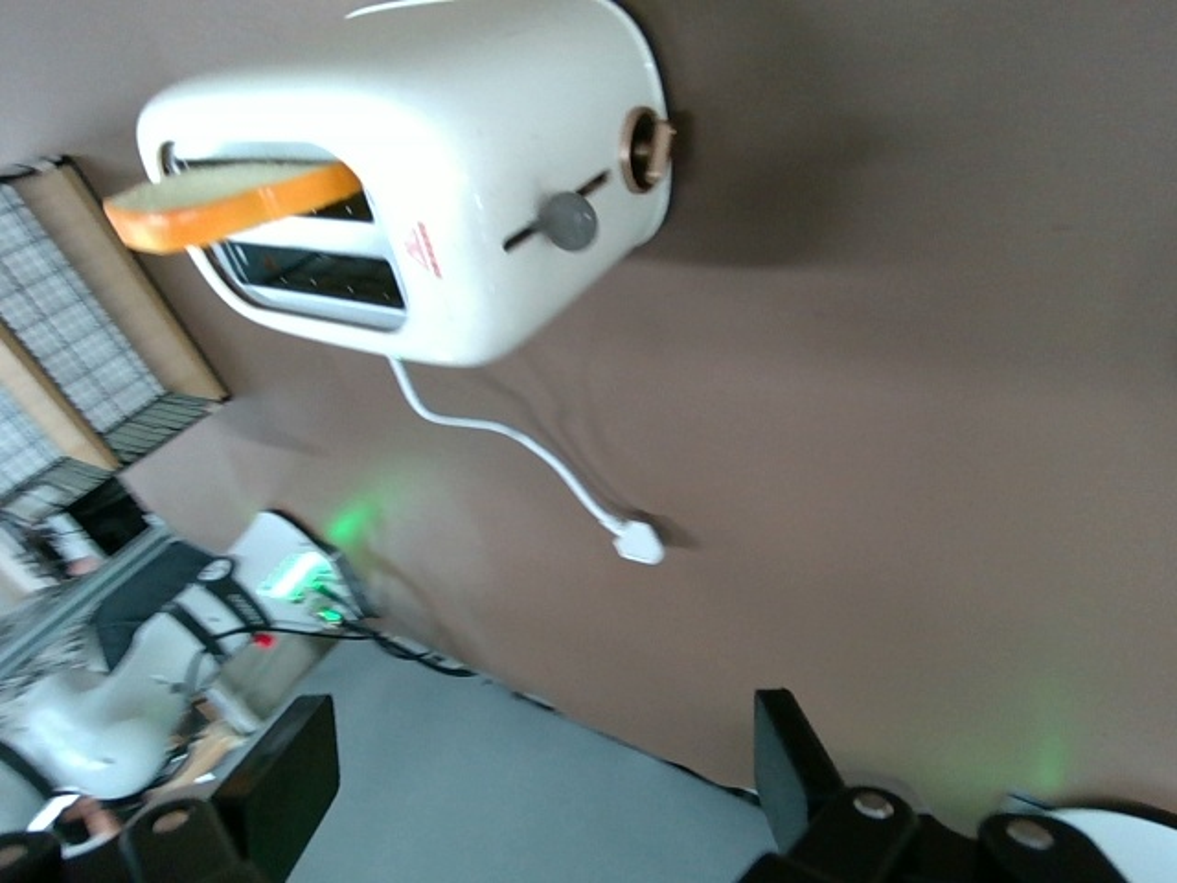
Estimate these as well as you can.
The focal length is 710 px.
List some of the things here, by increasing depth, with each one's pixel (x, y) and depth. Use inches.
1. toy bread slice: [201, 206]; 10.5 in
2. white toaster: [504, 155]; 10.5 in

